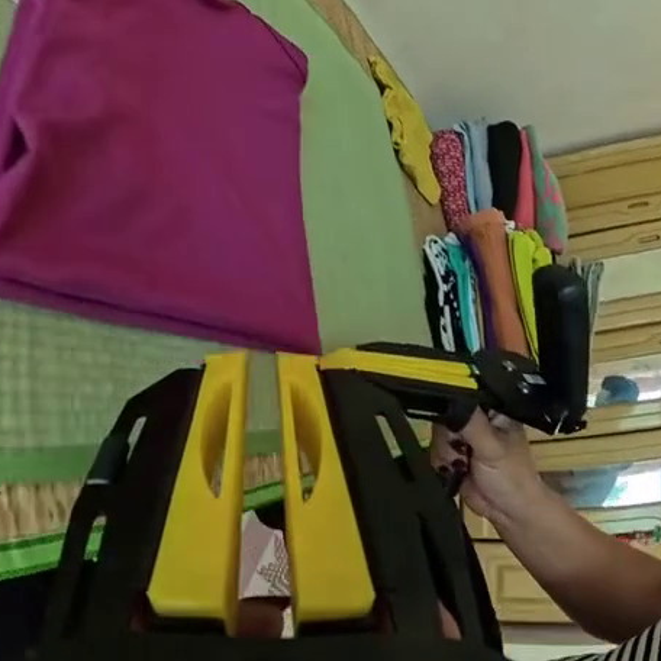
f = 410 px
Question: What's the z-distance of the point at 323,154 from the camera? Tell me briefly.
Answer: Approximately 50.7 centimetres.

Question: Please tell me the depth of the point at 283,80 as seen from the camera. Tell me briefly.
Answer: Maybe 39.8 centimetres.

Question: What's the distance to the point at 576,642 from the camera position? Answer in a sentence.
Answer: The depth is 121.6 centimetres.

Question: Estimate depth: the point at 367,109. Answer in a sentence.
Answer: It's roughly 75.7 centimetres from the lens.

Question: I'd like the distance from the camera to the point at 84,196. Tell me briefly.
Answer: Somewhere near 18.5 centimetres.

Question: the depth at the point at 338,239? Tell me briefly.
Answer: Roughly 49.0 centimetres.

